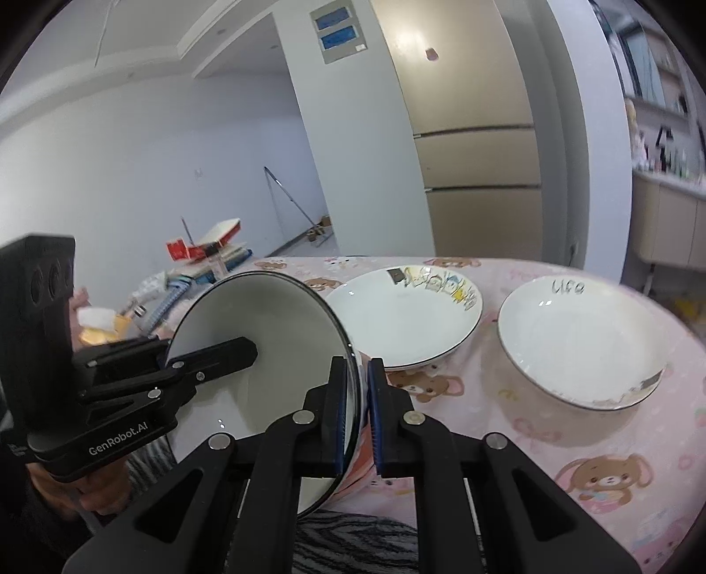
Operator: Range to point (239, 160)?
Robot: ~257 cm
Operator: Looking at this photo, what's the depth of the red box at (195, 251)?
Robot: ~66 cm
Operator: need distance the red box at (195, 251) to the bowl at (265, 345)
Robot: ~65 cm
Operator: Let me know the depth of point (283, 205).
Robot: ~320 cm
